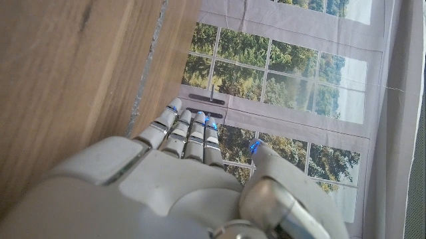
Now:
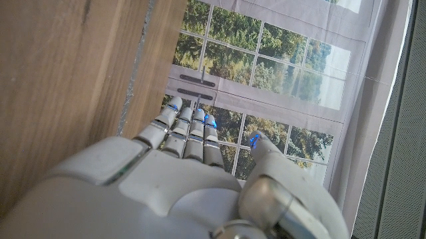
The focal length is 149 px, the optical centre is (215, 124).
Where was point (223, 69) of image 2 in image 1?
[232, 86]
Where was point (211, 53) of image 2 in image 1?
[219, 71]
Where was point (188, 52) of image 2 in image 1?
[197, 71]
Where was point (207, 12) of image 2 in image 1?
[215, 34]
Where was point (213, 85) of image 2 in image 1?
[223, 103]
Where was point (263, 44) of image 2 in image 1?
[272, 60]
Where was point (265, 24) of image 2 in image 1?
[273, 41]
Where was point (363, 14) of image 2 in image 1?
[375, 25]
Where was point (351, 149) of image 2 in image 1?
[384, 168]
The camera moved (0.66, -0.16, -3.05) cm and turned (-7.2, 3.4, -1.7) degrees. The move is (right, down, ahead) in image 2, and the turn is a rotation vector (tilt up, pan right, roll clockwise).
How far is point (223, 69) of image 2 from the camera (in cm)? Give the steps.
In image 1: (232, 86)
Lens distortion: small
Without the rotation = (232, 86) rotated by (7.2, -3.4, 1.7) degrees = (225, 66)
Parallax in y = 66 - 69 = -3 px, too small to triangulate
Depth by eye ≈ 54.0 cm
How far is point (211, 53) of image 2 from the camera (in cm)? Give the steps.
In image 1: (219, 71)
Lens distortion: small, but non-square pixels can throw off triangulation
Depth by eye ≈ 53.3 cm
